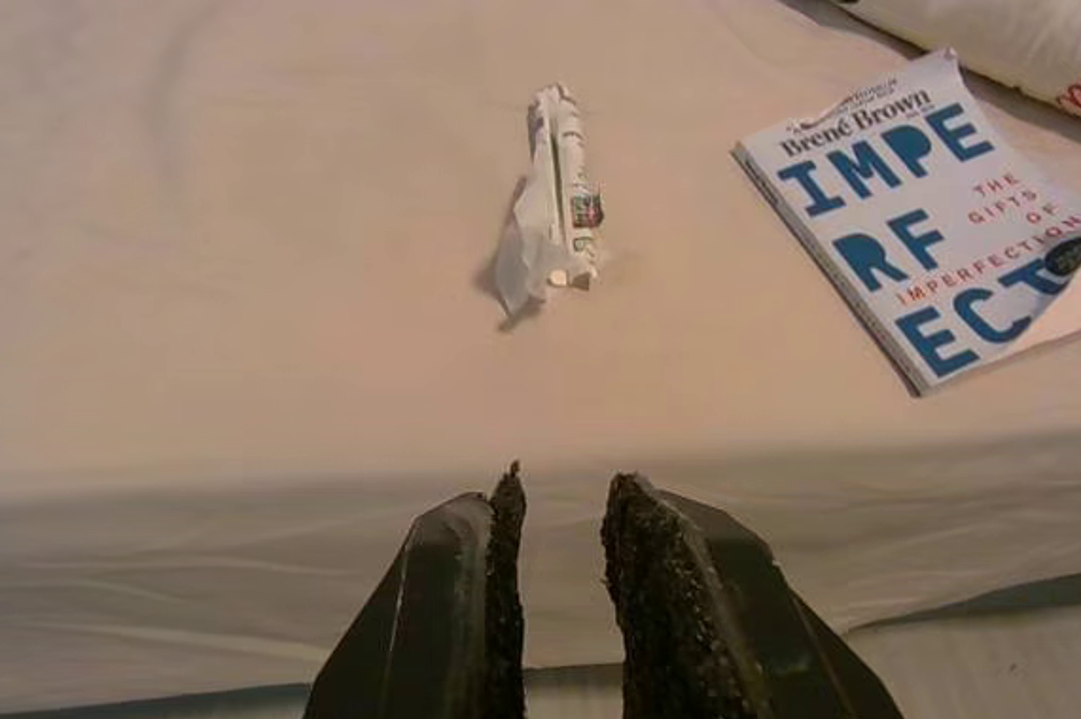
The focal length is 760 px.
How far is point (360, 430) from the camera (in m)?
0.366
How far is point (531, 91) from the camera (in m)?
0.480
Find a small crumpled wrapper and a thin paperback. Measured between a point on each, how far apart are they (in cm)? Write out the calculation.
Small crumpled wrapper: pixel (546, 199), depth: about 41.6 cm
Thin paperback: pixel (909, 210), depth: about 44.5 cm
Offset across the image: about 21.6 cm
Depth offset = 44.5 - 41.6 = 2.9 cm
Distance = sqrt(offset across the image^2 + depth offset^2) = sqrt(21.6^2 + 2.9^2) = 21.8 cm
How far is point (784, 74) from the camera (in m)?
0.513
